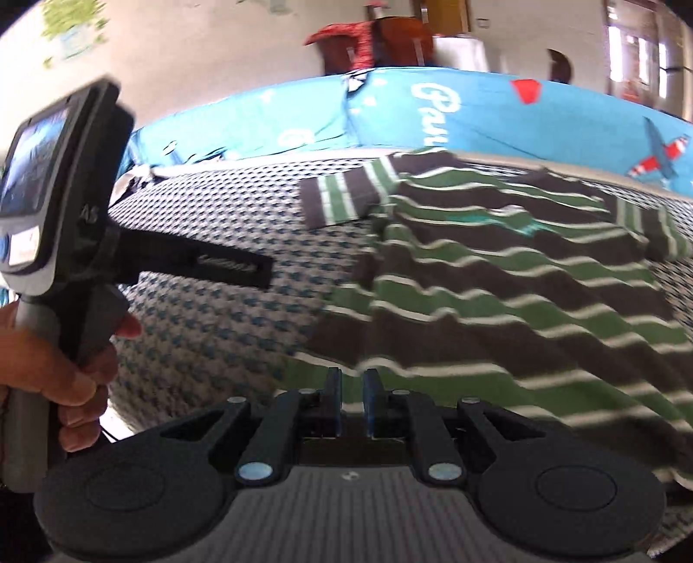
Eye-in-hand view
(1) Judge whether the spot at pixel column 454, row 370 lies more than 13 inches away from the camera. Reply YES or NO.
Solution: NO
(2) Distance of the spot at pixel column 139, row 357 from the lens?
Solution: I'd say 26.8 centimeters.
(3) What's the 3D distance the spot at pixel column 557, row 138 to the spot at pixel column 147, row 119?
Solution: About 159.1 centimeters, straight-line.
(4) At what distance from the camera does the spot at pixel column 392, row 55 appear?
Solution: 133.3 centimeters.
